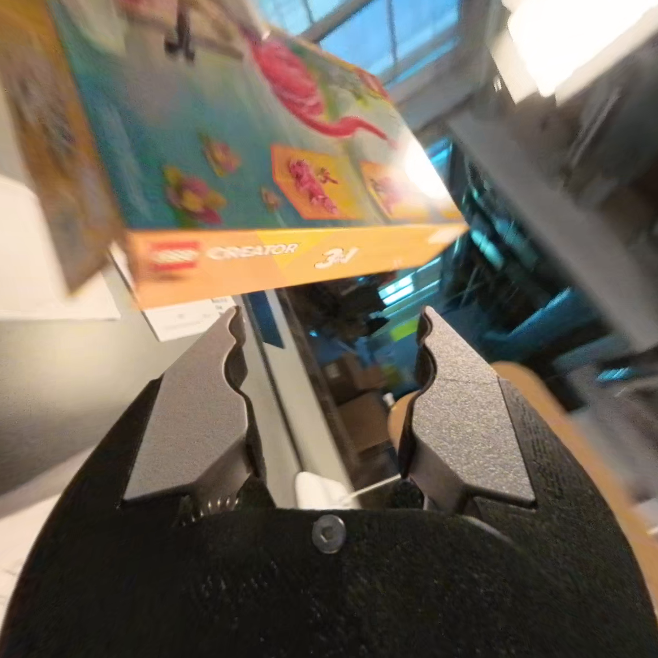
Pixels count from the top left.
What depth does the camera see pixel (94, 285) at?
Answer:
0.27 m
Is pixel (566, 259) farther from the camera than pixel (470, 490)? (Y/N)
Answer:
Y
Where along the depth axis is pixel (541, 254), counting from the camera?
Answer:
3.15 m
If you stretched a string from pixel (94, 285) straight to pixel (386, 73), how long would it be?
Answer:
3.86 m
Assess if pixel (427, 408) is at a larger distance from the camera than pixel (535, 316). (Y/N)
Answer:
N
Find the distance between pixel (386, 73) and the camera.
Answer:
3.02 m
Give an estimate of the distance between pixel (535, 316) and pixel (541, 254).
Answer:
1.52 m
